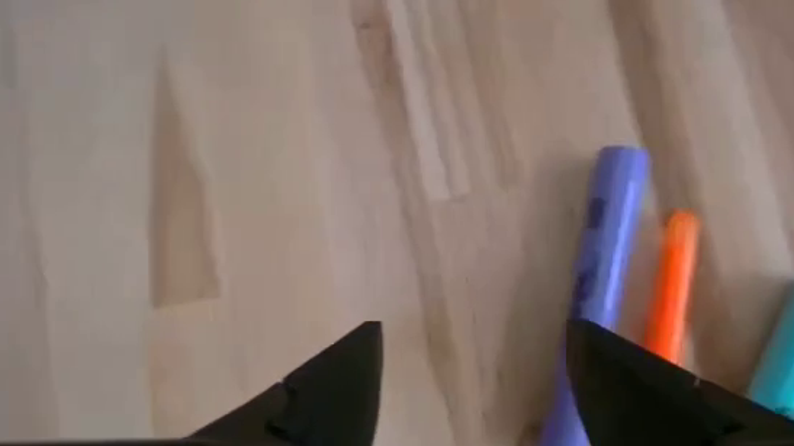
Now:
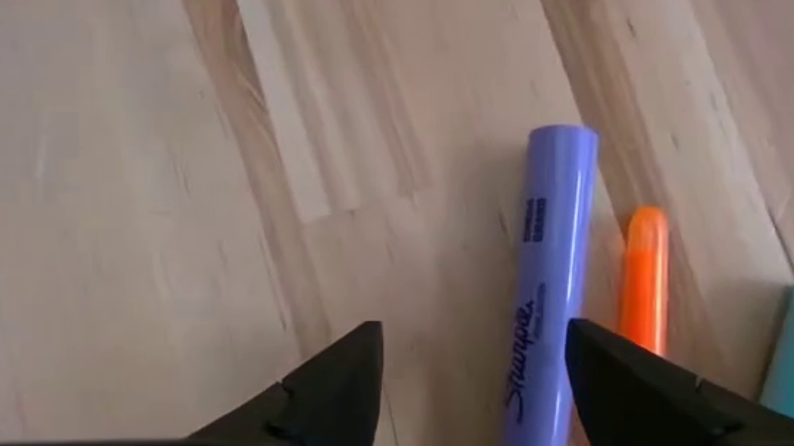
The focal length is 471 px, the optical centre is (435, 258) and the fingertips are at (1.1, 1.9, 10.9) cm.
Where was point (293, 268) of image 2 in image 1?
[421, 235]
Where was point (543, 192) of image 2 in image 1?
[603, 196]
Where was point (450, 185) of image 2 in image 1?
[536, 183]
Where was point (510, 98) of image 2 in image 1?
[586, 121]
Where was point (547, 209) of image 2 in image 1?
[606, 210]
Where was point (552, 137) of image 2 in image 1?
[614, 155]
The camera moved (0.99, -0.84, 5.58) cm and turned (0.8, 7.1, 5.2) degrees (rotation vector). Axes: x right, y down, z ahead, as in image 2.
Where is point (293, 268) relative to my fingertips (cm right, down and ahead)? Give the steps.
Match in image 1: (421, 235)
Lens distortion: small
With the camera's turn undone = (421, 235) rotated by (-0.8, -7.1, -5.2) degrees = (360, 245)
Disparity in x = 360 - 293 = 67 px
Pixels from centre = 360 - 435 = -75 px
Depth = (focal length * move right - pixels from centre * move ahead) / disparity = (471 * 0.99 - (-75) * 5.58) / 67 = (466.29 - (-418.5)) / 67 = 884.79 / 67 = 13.2 cm
Right of the camera = (x - centre x) * depth / focal length = (293 - 435) * 13.2 / 471 = -4.0 cm
Down from the camera = (y - centre y) * depth / focal length = (268 - 258) * 13.2 / 471 = 0.3 cm
From the fingertips = (right, down, depth) - fingertips = (-4.0, 0.3, 13.2) - (1.1, 1.9, 10.9) = (-5.1, -1.6, 2.3) cm
Would closing now pinch that exact spot? no
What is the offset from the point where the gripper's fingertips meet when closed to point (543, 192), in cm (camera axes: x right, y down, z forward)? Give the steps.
Match in image 1: (603, 196)
Lens distortion: small
With the camera's turn undone = (603, 196) rotated by (-0.8, -7.1, -5.2) degrees = (534, 193)
Disparity in x = 534 - 543 = -9 px, too small to triangulate
Estimated depth ~ 12.4 cm
Right of the camera = (x - centre x) * depth / focal length = (543 - 435) * 12.4 / 471 = 2.8 cm
Down from the camera = (y - centre y) * depth / focal length = (192 - 258) * 12.4 / 471 = -1.7 cm
From the fingertips = (right, down, depth) - fingertips = (2.8, -1.7, 12.4) - (1.1, 1.9, 10.9) = (1.7, -3.6, 1.5) cm
Would closing now pinch that exact spot? no
